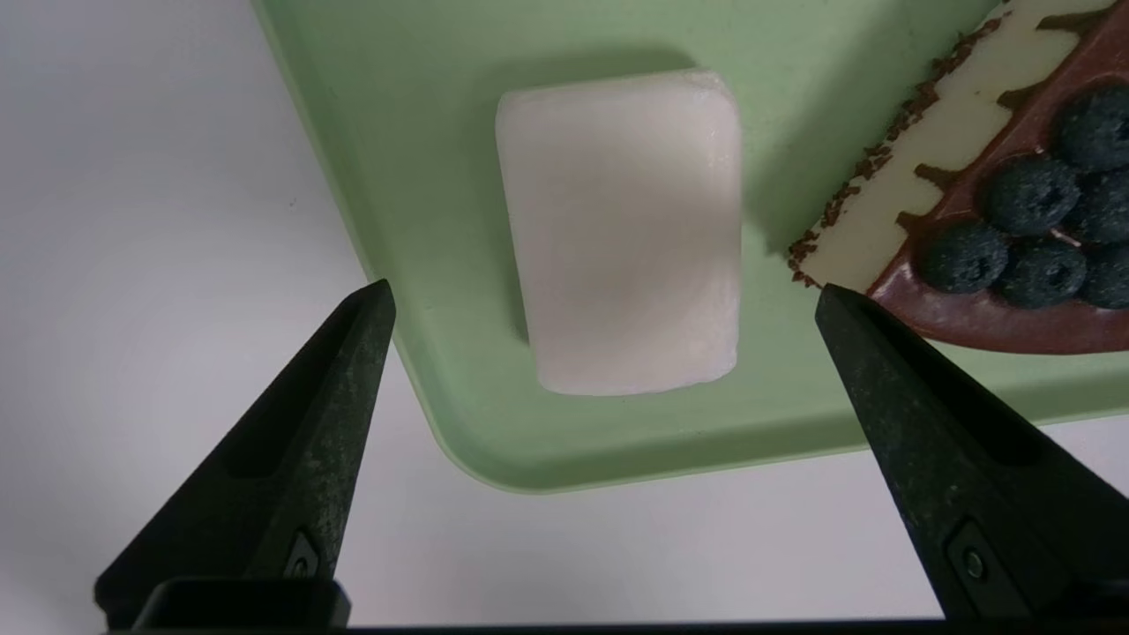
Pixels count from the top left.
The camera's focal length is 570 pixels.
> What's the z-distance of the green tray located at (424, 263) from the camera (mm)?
Maybe 179mm.
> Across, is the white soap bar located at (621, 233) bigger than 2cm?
Yes.
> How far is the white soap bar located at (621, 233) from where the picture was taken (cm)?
About 14.3cm from the camera.
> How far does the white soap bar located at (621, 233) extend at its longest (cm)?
Roughly 8.4cm.
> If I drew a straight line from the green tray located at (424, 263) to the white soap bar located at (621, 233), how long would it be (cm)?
approx 6.8cm
